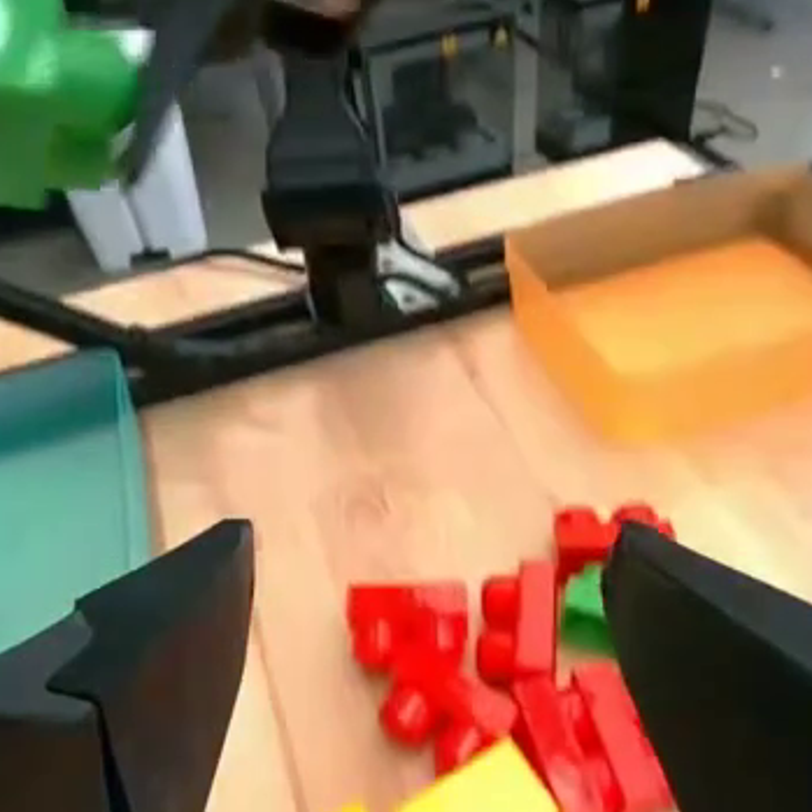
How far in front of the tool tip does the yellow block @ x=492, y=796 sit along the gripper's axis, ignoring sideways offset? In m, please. Roughly 0.147 metres ahead of the tips.
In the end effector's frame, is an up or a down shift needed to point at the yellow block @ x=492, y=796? It's down in the gripper's frame.
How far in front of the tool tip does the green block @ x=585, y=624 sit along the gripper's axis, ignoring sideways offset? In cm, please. About 22.4 centimetres, forward only.
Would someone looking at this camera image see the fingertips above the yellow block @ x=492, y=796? Yes.
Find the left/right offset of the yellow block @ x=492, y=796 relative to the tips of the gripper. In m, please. From here, 0.044 metres to the right.
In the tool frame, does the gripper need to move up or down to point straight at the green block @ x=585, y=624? It's down.
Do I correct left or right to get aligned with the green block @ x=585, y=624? Going by the photo, right.
